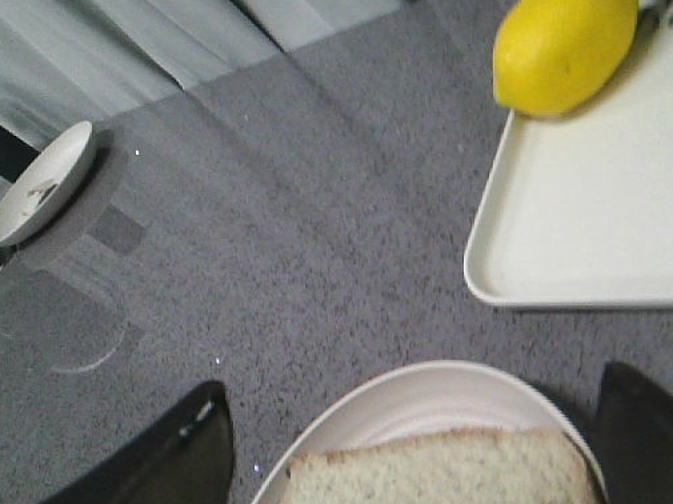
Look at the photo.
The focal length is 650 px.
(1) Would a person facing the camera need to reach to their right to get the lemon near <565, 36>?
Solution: No.
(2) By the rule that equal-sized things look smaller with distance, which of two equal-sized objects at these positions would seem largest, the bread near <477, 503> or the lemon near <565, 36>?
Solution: The bread.
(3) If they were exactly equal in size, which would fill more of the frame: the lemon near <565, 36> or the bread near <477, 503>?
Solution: The bread.
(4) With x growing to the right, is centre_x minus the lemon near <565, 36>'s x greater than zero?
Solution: No.
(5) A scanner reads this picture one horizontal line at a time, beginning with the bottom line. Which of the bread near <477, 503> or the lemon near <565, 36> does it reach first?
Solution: The bread.
